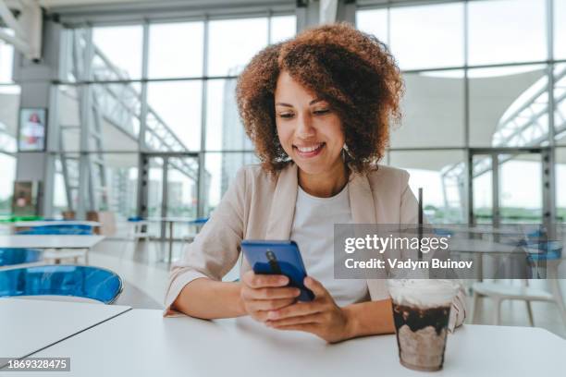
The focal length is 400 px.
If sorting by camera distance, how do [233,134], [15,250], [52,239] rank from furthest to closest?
[233,134], [52,239], [15,250]

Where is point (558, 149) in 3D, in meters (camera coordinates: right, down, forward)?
(4.93, -0.70, 7.13)

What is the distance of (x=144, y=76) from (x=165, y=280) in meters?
5.72

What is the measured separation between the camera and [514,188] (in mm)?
7289

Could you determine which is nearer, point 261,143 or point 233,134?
point 261,143

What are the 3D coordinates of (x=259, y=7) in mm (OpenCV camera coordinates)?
(-517, -3960, 8711)

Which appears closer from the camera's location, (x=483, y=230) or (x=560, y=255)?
(x=560, y=255)

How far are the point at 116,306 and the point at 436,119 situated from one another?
25.5ft

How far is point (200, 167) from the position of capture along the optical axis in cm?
884

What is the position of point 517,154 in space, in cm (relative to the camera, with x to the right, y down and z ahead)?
(433, -62, 735)

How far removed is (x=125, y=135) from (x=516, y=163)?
8197 millimetres

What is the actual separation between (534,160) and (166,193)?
752 cm

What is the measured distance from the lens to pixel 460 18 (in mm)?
7750

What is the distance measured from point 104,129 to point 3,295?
28.8ft

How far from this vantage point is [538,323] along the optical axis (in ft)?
11.3

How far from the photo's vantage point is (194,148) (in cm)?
882

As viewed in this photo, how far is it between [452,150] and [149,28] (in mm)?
7193

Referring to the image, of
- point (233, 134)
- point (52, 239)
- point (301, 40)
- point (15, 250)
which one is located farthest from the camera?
point (233, 134)

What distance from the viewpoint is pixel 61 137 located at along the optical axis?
31.2 feet

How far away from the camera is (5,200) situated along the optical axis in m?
9.56

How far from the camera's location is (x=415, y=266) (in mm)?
748

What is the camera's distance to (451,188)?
761 centimetres

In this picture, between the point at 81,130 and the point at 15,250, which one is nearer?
the point at 15,250
